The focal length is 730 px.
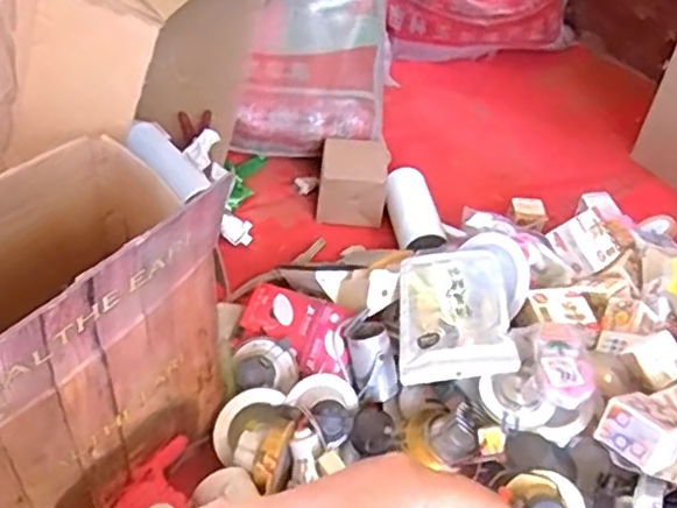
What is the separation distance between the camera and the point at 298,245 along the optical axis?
1207mm

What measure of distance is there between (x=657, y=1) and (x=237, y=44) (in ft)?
3.30

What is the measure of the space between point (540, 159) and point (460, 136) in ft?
0.54

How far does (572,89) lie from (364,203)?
2.407ft

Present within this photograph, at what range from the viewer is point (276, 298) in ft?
3.31

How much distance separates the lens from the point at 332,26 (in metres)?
1.32

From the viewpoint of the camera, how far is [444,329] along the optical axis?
0.93 metres

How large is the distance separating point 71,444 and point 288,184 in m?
0.75

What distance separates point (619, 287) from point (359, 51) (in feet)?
1.98

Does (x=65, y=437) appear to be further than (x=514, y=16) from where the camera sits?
No

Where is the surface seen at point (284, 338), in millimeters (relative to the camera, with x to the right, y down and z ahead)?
(-71, 113, 970)

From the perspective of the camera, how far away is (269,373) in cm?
94.4

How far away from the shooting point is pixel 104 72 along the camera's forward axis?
2.607ft

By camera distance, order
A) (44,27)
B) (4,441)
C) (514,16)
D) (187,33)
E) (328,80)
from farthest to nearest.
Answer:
1. (514,16)
2. (328,80)
3. (187,33)
4. (44,27)
5. (4,441)

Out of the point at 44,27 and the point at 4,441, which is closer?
the point at 4,441

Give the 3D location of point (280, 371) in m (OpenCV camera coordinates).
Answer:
(-0.076, 0.154, 0.953)

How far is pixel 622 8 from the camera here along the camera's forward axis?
166.2 centimetres

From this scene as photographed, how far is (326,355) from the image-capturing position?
96.6 cm

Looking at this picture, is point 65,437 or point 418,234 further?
point 418,234

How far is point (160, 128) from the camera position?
1.19 metres

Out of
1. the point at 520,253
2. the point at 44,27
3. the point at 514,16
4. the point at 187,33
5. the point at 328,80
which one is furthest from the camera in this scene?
the point at 514,16

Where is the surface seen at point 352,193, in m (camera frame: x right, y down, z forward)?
(0.023, -0.100, 1.207)

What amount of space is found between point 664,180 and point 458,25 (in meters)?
0.52
